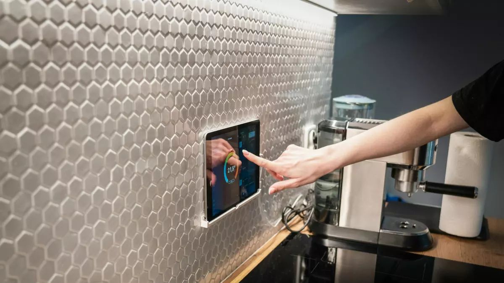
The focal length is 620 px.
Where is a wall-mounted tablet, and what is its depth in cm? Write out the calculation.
Pixel: (230, 168)
Edge pixels: (215, 218), (240, 124)
Apparent size = √((240 − 215)² + (218 − 124)²) = 97 px
Physical size ≈ 18.3 cm
Distance from the camera = focal length × physical size / apparent size = 620 × 18.3 / 97 = 117.0 cm
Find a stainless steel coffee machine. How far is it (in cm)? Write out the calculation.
Pixel: (367, 192)
Edge pixels: (322, 177), (476, 197)
Apparent size = √((476 − 322)² + (197 − 177)²) = 155 px
Physical size ≈ 34.5 cm
Distance from the camera = focal length × physical size / apparent size = 620 × 34.5 / 155 = 138.0 cm
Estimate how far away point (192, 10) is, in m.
1.033
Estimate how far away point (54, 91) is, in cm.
84.3
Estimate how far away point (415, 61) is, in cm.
172.2
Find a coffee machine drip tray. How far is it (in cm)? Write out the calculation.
Pixel: (405, 234)
Edge pixels: (380, 229), (433, 240)
Apparent size = √((433 − 380)² + (240 − 229)²) = 54 px
Physical size ≈ 12.0 cm
Distance from the camera = focal length × physical size / apparent size = 620 × 12.0 / 54 = 137.8 cm
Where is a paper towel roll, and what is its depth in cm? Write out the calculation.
Pixel: (465, 174)
Edge pixels: (459, 235), (471, 133)
Apparent size = √((471 − 459)² + (235 − 133)²) = 103 px
Physical size ≈ 24.0 cm
Distance from the camera = focal length × physical size / apparent size = 620 × 24.0 / 103 = 144.5 cm
